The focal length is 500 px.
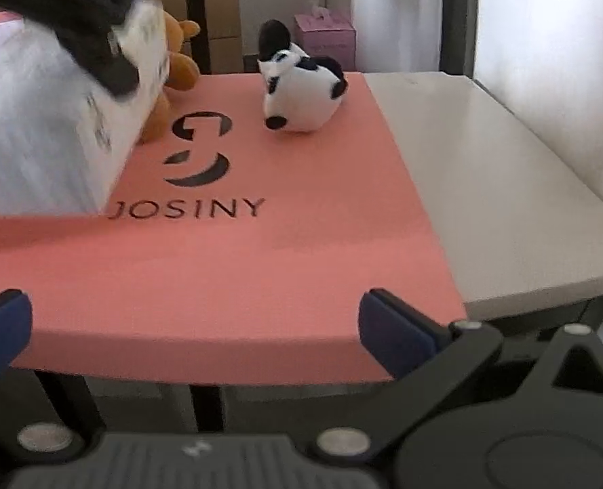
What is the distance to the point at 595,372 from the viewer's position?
0.257 feet

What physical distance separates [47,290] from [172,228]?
0.269 feet

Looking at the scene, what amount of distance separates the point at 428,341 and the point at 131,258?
205 mm

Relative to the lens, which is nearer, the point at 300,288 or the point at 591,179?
the point at 300,288

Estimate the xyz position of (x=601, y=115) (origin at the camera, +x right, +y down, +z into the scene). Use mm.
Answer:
(262, -95, 367)

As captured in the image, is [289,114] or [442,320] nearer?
[442,320]

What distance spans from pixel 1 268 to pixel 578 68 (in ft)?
1.553

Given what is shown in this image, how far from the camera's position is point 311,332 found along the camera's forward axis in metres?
0.232

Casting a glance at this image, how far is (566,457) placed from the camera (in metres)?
0.056

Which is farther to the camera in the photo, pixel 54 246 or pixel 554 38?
pixel 554 38

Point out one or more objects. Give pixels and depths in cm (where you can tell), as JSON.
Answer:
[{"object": "purple tissue box", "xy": [326, 38], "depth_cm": 113.7}, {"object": "grey table", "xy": [513, 177], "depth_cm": 39.9}, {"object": "tissue pack", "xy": [45, 137]}, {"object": "pink lid", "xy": [207, 265], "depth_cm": 26.5}]

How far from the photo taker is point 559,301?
1.010 feet

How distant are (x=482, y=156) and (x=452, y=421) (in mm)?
401

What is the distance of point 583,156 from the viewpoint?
1.317 ft

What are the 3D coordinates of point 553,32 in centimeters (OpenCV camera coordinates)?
(25.1, -18.6, 41.1)

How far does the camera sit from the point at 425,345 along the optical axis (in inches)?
4.01

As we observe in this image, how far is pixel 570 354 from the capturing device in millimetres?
83

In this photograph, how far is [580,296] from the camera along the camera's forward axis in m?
0.311
